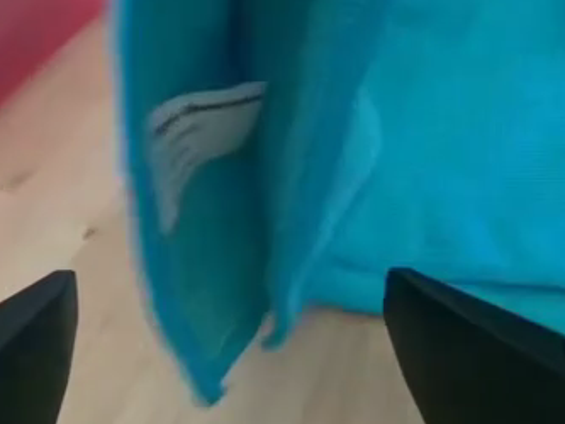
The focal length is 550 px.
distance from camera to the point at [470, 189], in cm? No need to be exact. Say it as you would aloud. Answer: twenty centimetres
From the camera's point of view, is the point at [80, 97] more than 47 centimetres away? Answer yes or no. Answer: no
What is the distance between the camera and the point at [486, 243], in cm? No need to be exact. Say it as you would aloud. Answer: eighteen centimetres
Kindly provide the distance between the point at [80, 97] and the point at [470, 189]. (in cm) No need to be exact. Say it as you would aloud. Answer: eighteen centimetres
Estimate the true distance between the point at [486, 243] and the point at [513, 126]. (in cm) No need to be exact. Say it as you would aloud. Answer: five centimetres
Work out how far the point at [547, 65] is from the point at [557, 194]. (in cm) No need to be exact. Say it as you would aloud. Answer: six centimetres
